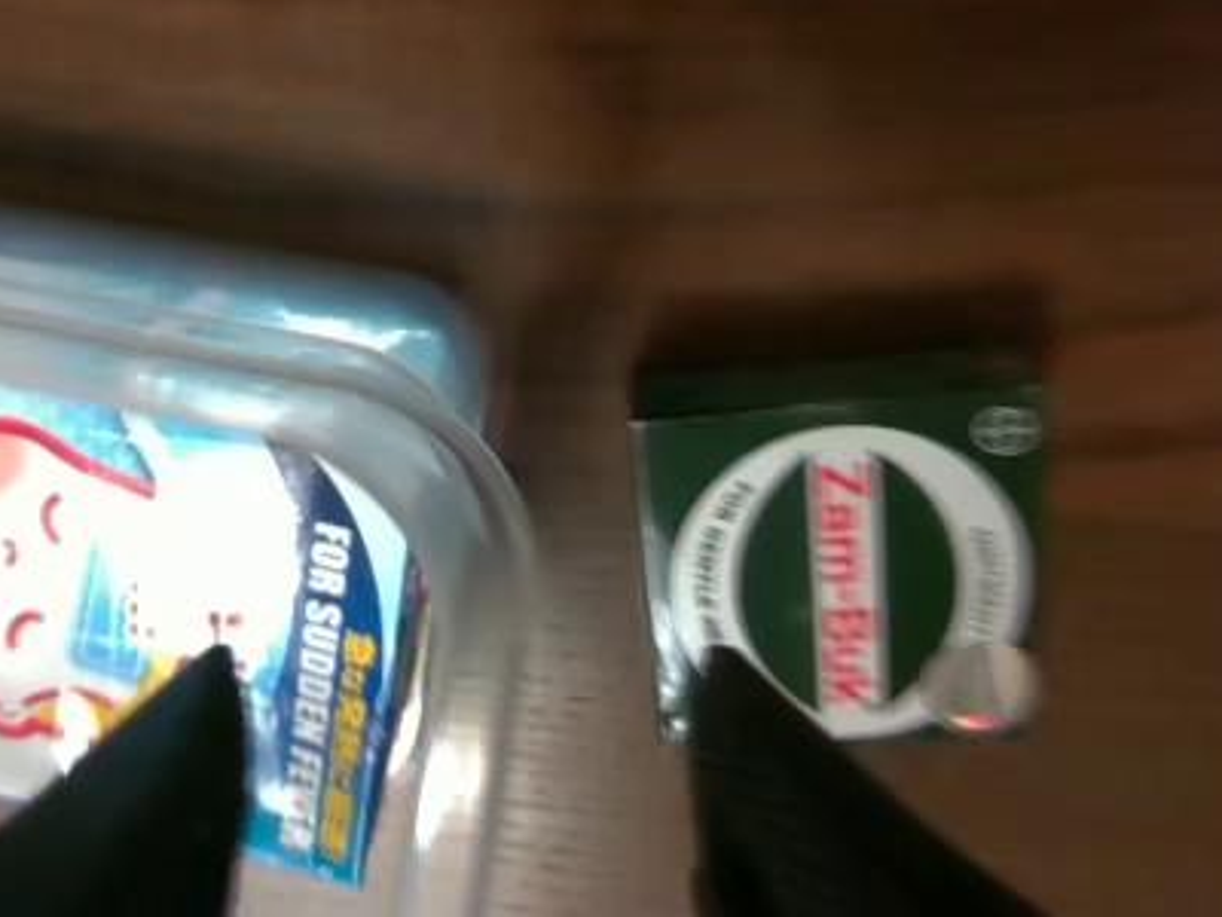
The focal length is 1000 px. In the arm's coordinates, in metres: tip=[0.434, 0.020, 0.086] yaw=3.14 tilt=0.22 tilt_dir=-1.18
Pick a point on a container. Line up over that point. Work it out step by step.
Container: at (300, 353)
Going straight down, the gripper lands at: (516, 436)
Error right in the image ≈ -0.040 m
Error up in the image ≈ 0.015 m
Image right, in the arm's axes = (cos(yaw), sin(yaw)) = (cos(3.14), sin(3.14)) = (-1.000, 0.002)
Image up, in the arm's axes = (-sin(yaw), cos(yaw)) = (-0.002, -1.000)
Move = error right × image right + error up × image up = -0.040 × (-1.000, 0.002) + 0.015 × (-0.002, -1.000) = (0.040, -0.015) m
New position = tip + move = (0.434, 0.020) + (0.040, -0.015) = (0.474, 0.005) m
Distance to move = √(0.040² + (-0.015)²) = 0.043 m
Lined up already (within 0.02 m)? 0.043 ≥ 0.02, so no
